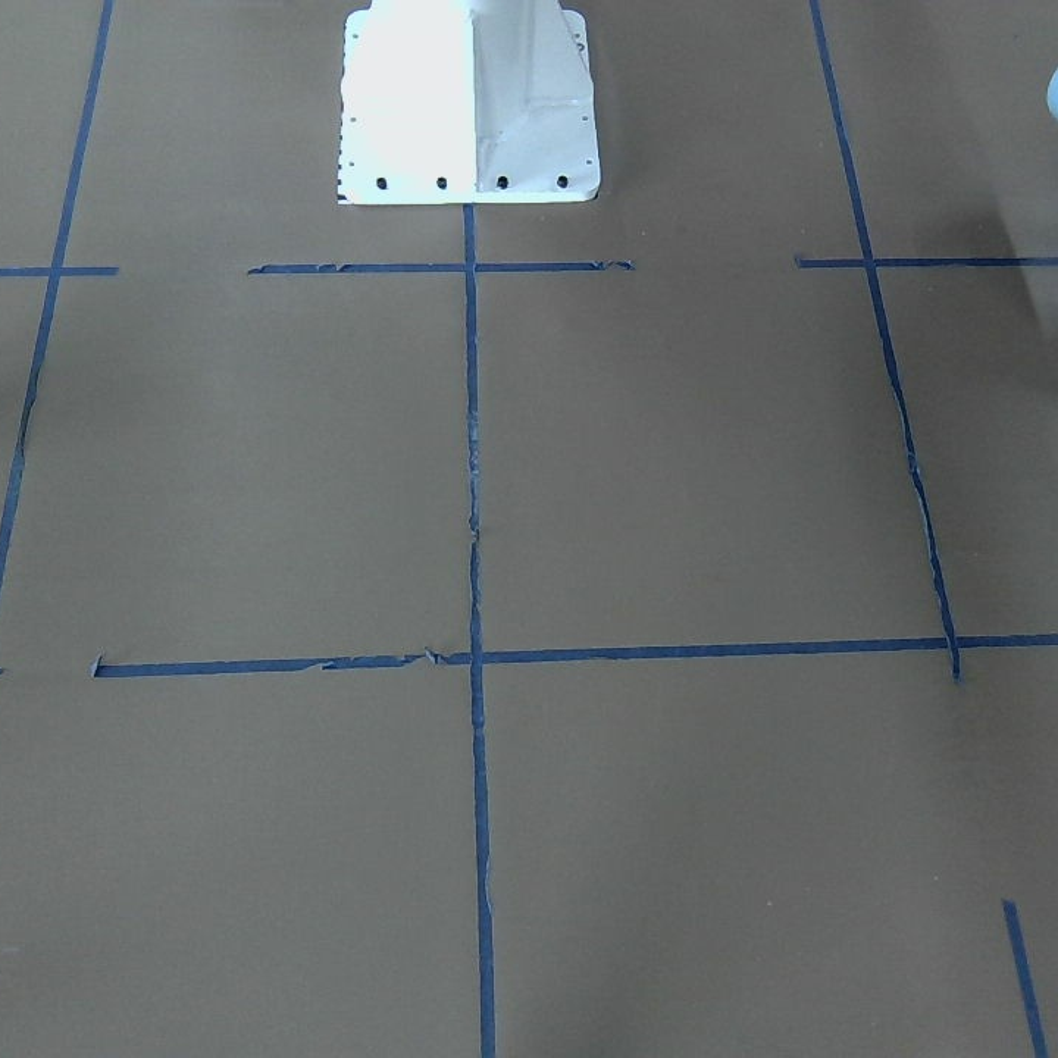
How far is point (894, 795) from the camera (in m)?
0.807
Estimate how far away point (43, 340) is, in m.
0.943
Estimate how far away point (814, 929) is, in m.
0.759
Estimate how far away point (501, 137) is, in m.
1.041
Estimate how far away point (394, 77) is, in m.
1.027
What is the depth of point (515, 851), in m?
0.776
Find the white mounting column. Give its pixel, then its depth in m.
(444, 102), 0.997 m
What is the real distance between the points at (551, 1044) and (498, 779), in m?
0.190
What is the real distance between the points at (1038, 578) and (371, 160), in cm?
75.0
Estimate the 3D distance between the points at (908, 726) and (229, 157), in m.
0.854
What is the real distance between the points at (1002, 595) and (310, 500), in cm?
60.7
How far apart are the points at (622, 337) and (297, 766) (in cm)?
49.1
